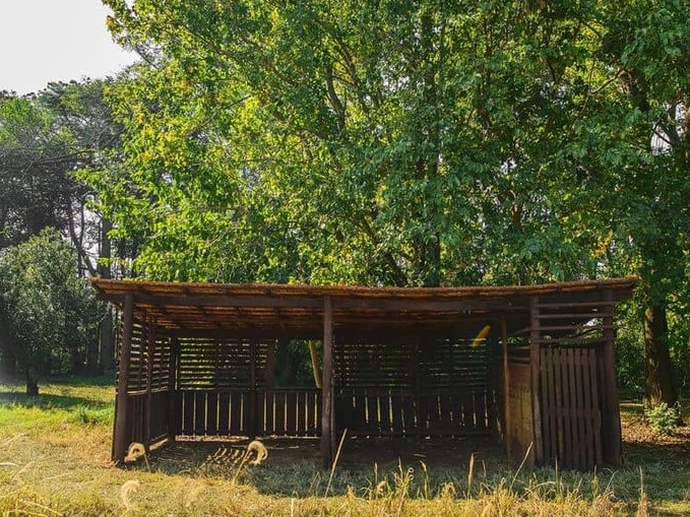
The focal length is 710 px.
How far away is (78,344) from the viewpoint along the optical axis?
25.7m

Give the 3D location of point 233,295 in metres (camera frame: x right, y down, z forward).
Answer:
(-1.54, 0.51, 9.92)

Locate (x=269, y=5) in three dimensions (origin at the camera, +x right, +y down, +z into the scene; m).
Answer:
(-1.60, -5.40, 15.15)

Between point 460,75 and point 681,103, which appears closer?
point 460,75

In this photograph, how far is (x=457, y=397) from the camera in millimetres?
14358

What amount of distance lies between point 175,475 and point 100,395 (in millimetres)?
15981

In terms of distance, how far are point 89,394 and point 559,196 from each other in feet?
60.1

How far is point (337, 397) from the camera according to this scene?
14504mm

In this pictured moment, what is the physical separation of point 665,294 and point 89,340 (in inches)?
819

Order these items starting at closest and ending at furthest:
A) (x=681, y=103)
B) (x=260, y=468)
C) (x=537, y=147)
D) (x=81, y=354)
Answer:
(x=260, y=468) → (x=537, y=147) → (x=681, y=103) → (x=81, y=354)

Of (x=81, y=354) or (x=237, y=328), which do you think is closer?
(x=237, y=328)

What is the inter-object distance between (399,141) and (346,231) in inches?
126

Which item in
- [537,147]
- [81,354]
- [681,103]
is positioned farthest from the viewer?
[81,354]

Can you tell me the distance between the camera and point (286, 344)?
74.1ft

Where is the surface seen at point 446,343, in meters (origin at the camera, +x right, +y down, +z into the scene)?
(2.08, 1.74, 14.54)

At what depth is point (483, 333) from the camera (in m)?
14.1

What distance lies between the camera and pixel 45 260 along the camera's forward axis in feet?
79.4

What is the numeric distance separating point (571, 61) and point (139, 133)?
29.3ft

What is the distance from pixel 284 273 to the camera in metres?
14.4

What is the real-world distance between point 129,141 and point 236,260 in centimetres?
359

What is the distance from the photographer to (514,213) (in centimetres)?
1335

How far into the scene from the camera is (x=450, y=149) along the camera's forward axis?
1257cm
